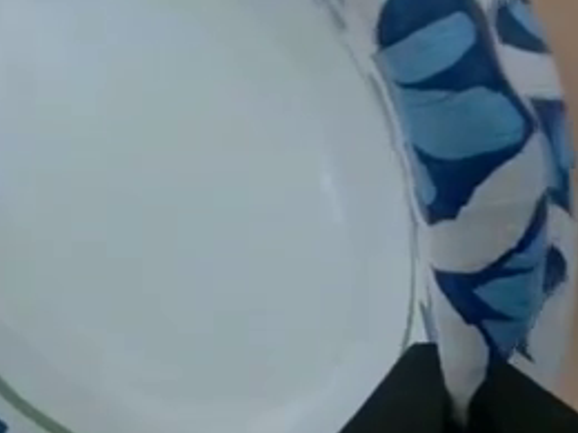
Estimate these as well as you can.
**Question:** Could you estimate how far the bowl beneath seen at (536, 314) is from the camera? Measure in cm.
**Answer:** 9.5

**Question:** From the camera's point of view, is the spot at pixel (274, 132) more than 28 cm away? Reply YES or NO.
**Answer:** NO

**Question:** Checking: how far is the bowl beneath seen at (536, 314) from the spot at pixel (145, 207)? Measure in cm.
**Answer:** 10.3

**Question:** farther from camera: the spot at pixel (334, 132) than the spot at pixel (145, 207)? Reply YES or NO.
**Answer:** NO

**Question:** Which object has the greater depth, the spot at pixel (443, 245) or the spot at pixel (181, 114)?
**Answer:** spot at pixel (181, 114)

**Question:** Give the depth of the spot at pixel (434, 145) relative to the camera. Measure in cm.
**Answer:** 9.4

**Question:** Tell me the distance between the camera and the spot at pixel (323, 132). Measure in cm.
**Answer:** 15.0

